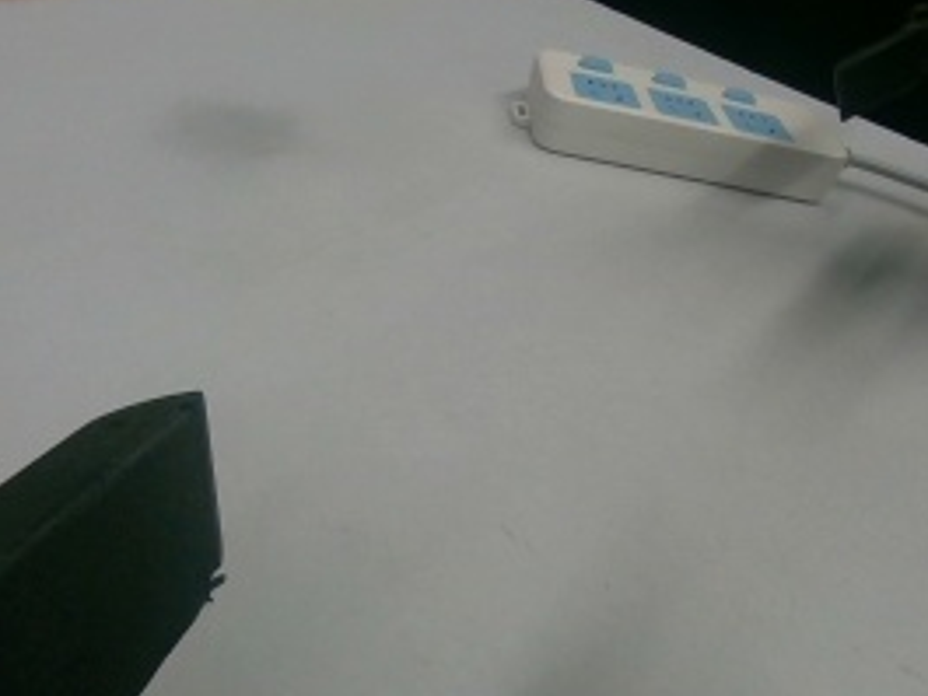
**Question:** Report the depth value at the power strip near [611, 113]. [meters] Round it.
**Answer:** 0.37 meters.

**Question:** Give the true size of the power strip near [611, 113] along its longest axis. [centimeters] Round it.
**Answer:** 17 centimeters.

